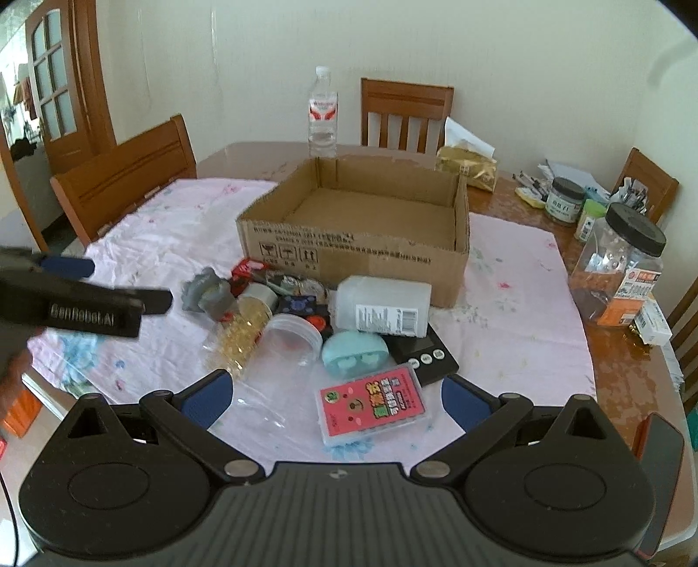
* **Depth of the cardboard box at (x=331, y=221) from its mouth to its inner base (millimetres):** 65
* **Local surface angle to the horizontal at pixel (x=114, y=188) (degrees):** 78
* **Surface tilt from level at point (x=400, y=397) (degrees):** 7
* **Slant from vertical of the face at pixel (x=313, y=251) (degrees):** 0
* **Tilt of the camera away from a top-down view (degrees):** 49
